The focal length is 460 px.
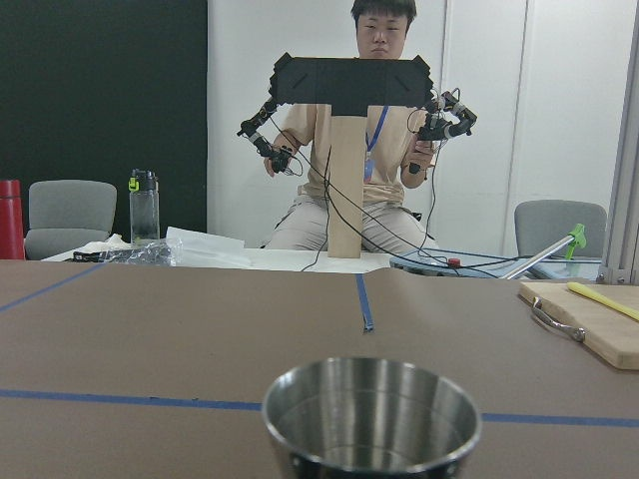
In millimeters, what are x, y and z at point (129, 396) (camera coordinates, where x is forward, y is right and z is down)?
(336, -138, 112)

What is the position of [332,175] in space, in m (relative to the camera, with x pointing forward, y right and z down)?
(1.291, 0.036, -0.186)

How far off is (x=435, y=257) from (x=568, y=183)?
5.943ft

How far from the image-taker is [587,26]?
2455 mm

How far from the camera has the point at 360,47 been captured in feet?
5.33

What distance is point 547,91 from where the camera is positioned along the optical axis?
2508 millimetres

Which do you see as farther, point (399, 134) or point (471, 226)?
point (471, 226)

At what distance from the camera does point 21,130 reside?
2400 millimetres

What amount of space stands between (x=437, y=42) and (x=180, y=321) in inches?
94.79

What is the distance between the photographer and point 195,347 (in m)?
0.42

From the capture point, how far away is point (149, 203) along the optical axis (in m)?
1.16

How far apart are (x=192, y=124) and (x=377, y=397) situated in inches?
93.62

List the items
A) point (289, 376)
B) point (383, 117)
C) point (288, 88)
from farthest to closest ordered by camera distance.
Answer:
point (383, 117)
point (288, 88)
point (289, 376)

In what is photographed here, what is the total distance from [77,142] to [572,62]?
2659 millimetres

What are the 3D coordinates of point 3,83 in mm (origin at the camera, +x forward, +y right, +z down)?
(2359, -1618, -813)

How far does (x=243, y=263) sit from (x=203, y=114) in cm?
150.6

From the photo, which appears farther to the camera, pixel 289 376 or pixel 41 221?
pixel 41 221

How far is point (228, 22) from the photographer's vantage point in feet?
7.99

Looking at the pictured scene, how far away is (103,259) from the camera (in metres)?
0.97

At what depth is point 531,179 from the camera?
258.8 cm

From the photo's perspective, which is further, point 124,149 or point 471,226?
point 471,226

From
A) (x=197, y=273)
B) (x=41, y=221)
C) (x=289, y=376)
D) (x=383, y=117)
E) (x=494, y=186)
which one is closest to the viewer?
(x=289, y=376)

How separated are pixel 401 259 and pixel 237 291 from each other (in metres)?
0.67
